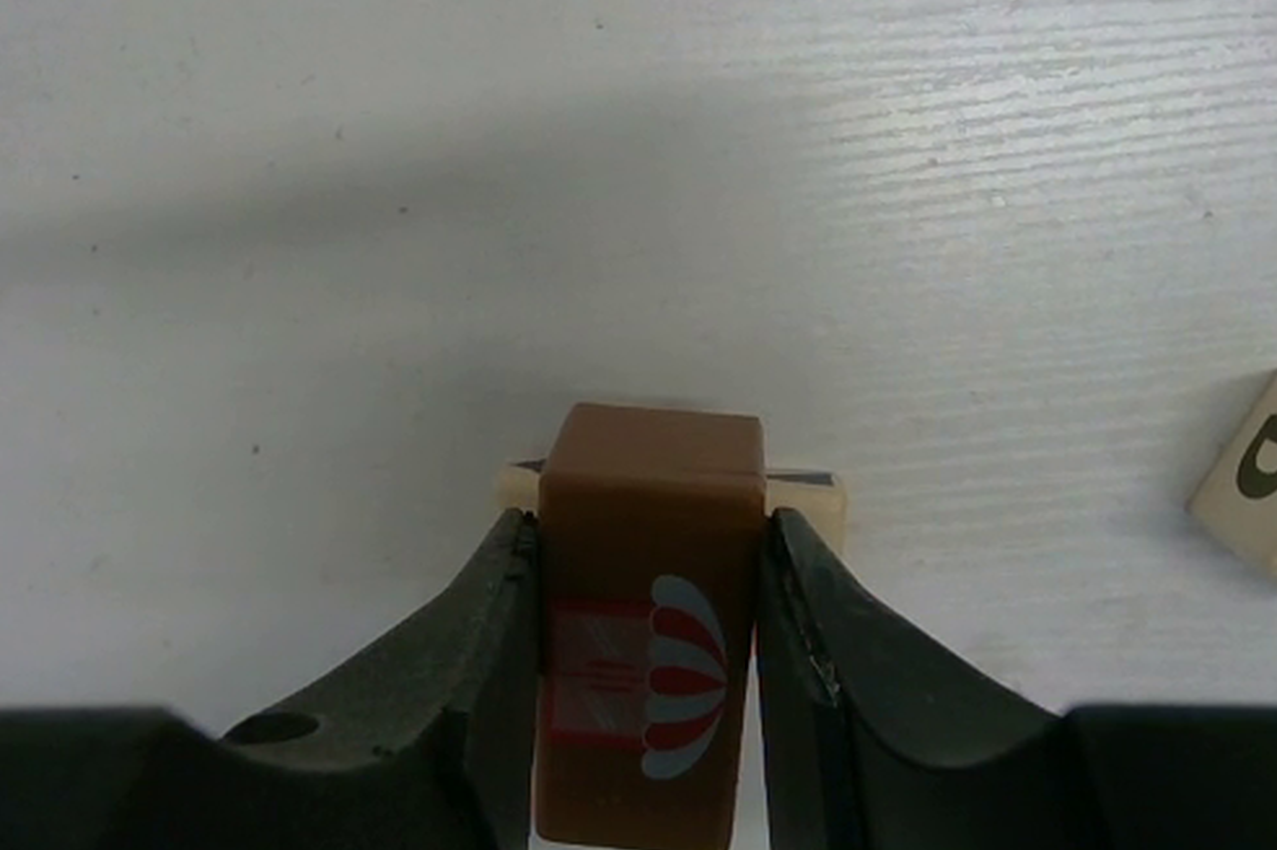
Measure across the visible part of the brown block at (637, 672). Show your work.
Physical size ~ 6.3 cm
Endpoints: (624, 847), (659, 410)
Size in the image = sqrt((659 - 624)**2 + (847 - 410)**2) = 438 px
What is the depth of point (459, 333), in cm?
18.0
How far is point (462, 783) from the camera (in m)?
0.077
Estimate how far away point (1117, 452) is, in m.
0.174
